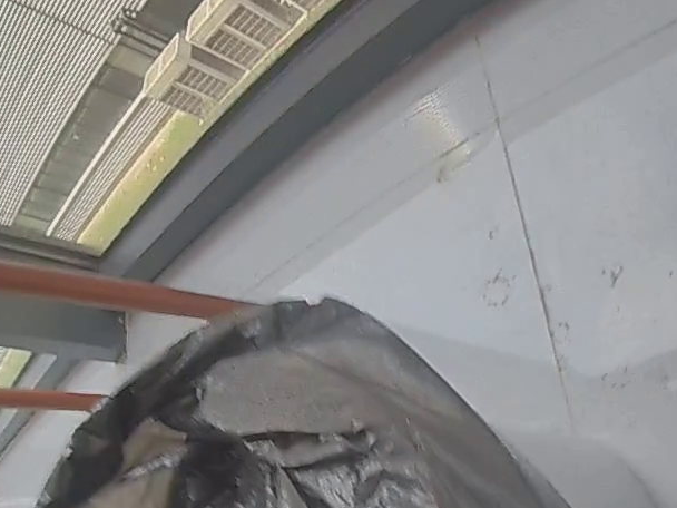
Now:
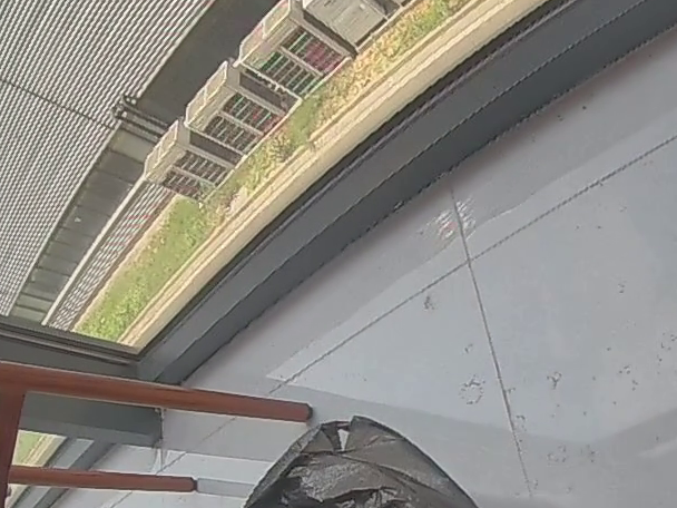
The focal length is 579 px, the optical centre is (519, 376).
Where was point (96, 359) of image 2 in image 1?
[51, 260]
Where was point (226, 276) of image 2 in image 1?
[197, 156]
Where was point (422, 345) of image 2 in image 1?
[432, 230]
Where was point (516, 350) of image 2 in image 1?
[559, 234]
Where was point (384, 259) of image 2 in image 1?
[387, 125]
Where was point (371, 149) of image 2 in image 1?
out of view
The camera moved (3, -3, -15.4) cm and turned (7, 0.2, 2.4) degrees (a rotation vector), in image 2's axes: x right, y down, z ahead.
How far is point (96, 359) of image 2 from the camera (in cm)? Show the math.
Same point in image 1: (51, 260)
Lens distortion: too large to triangulate
Depth ≈ 96.0 cm
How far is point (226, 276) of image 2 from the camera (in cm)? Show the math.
Same point in image 1: (197, 156)
Lens distortion: too large to triangulate
Depth ≈ 87.0 cm
